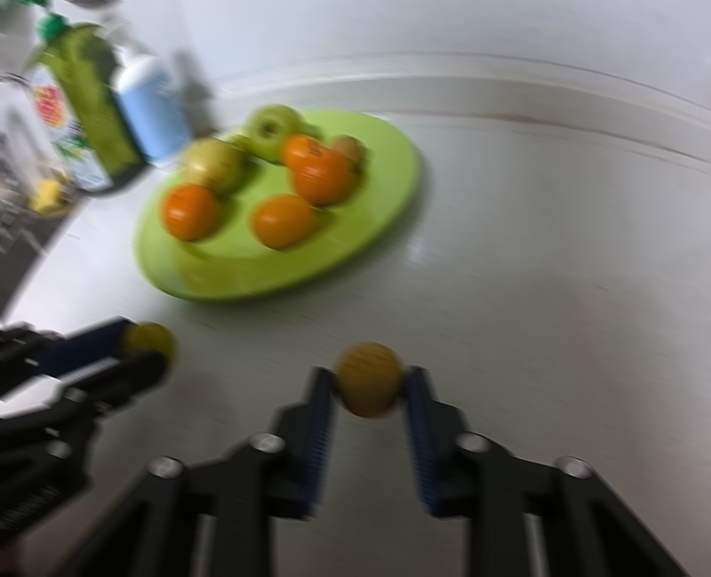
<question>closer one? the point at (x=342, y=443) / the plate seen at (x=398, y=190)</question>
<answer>the point at (x=342, y=443)</answer>
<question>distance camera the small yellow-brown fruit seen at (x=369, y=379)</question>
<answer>4.4 inches</answer>
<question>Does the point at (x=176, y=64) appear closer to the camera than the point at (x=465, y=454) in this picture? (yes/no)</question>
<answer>no</answer>
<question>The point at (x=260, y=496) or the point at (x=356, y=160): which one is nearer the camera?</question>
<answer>the point at (x=260, y=496)</answer>
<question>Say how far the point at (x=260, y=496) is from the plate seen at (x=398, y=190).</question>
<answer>7.2 inches</answer>
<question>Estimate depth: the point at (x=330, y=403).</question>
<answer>4.3 inches</answer>
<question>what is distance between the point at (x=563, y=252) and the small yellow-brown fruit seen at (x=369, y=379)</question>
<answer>5.8 inches</answer>
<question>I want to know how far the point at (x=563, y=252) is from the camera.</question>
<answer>7.1 inches</answer>
